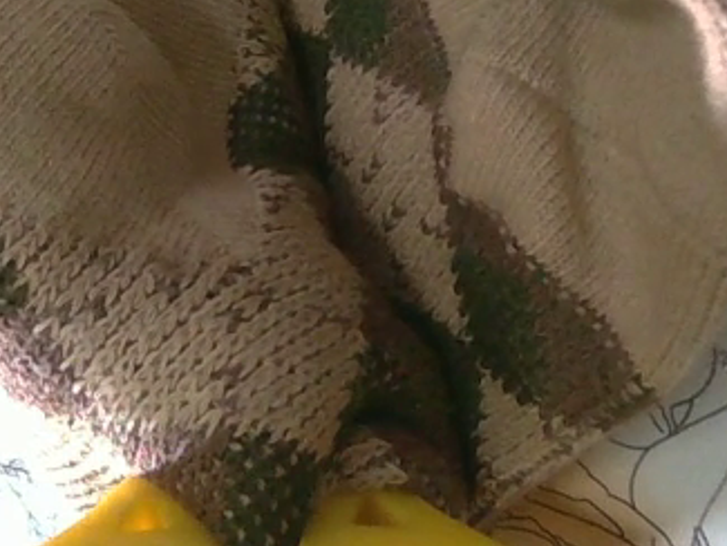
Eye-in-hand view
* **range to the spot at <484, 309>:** 9 centimetres.
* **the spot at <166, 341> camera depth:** 8 centimetres.
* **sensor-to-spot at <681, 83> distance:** 7 centimetres.
